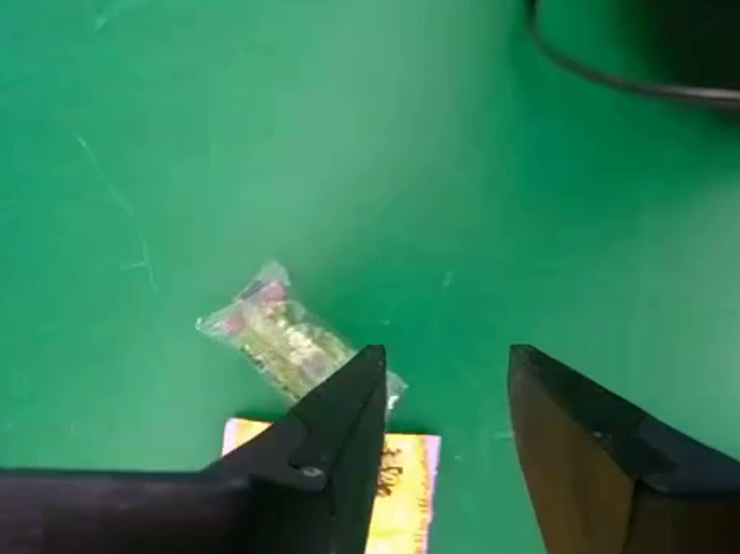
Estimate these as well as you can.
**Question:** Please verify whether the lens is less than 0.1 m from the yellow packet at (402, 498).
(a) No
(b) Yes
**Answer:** (a) No

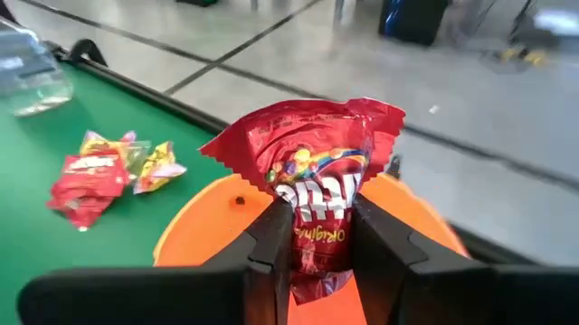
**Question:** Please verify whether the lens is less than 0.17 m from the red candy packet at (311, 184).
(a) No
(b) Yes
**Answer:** (b) Yes

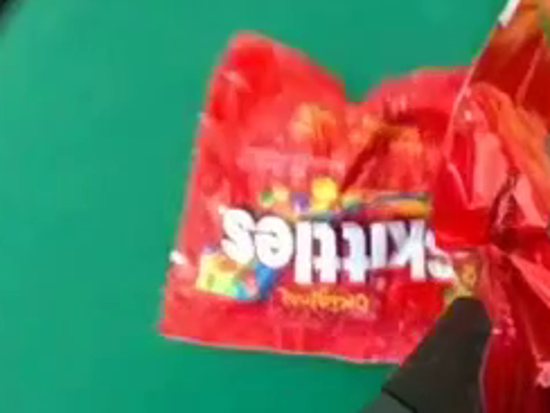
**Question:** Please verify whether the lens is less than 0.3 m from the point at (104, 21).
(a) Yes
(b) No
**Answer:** (a) Yes

